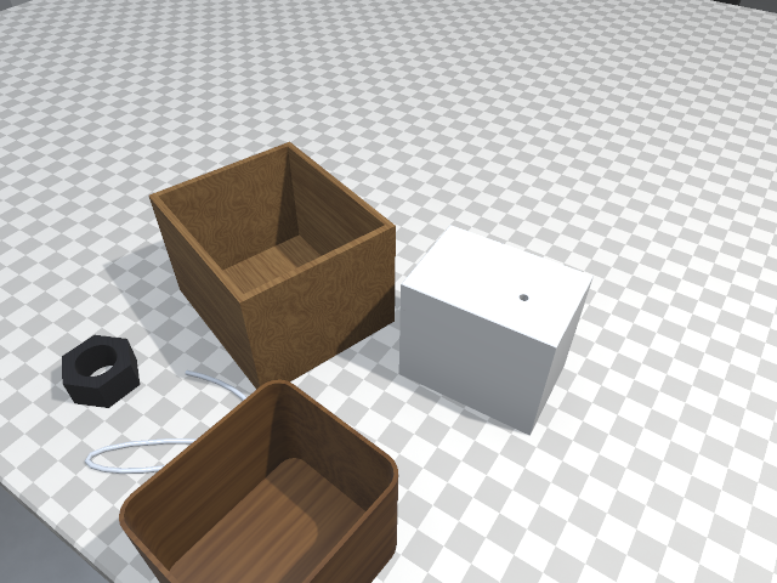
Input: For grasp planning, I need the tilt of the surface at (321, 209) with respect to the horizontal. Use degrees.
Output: 90 deg.
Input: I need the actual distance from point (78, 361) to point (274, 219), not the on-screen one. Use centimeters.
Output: 16.4 cm.
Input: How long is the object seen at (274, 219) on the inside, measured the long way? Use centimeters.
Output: 11.0 cm.
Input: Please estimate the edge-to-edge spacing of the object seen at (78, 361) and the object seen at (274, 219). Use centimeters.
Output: 4.9 cm.
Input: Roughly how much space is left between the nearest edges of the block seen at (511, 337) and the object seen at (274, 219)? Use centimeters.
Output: 2.5 cm.
